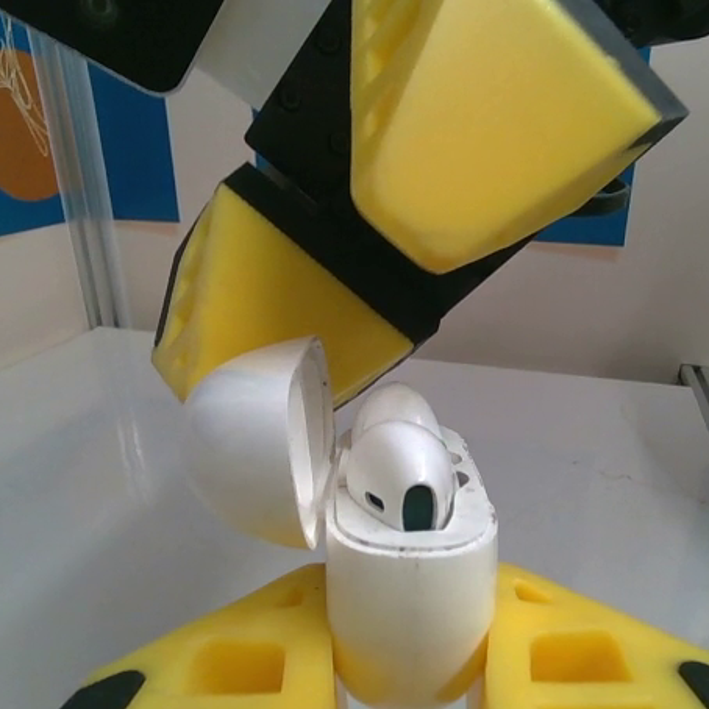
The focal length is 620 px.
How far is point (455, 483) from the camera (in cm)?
7.5
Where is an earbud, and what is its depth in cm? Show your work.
Pixel: (397, 469)
Opposite edges: (400, 420), (400, 530)
Size in the image = 530 - 420 = 110 px
Actual size ≈ 1.3 cm
Depth = focal length × actual size / size in the image = 620 × 1.3 / 110 = 7.3 cm
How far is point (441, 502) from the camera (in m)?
0.068
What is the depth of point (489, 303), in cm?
70.2
